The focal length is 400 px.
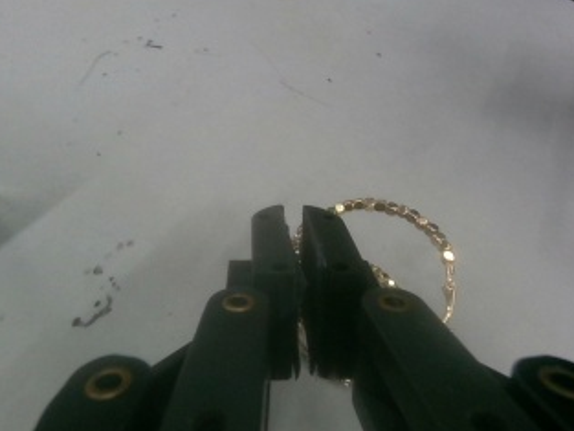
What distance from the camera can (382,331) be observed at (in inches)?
2.54

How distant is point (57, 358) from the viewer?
100 mm

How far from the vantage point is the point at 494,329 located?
0.146 metres

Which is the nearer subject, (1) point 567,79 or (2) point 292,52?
(2) point 292,52

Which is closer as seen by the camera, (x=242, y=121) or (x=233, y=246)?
(x=233, y=246)

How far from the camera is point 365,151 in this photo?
0.181 m

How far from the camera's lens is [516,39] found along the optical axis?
0.293m

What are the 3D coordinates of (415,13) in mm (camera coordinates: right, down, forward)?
(86, -137, 275)

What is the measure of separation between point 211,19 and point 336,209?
0.128 meters

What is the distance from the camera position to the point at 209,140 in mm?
159

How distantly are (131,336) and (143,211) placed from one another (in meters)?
0.043

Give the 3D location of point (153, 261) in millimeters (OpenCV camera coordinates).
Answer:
(-42, 14, 123)

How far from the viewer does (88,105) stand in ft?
0.495

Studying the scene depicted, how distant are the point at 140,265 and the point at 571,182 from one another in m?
0.211

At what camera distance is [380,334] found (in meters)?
0.064

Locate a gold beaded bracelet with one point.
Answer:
(408, 221)

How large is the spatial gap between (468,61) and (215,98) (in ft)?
0.560

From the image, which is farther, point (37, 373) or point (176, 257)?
point (176, 257)
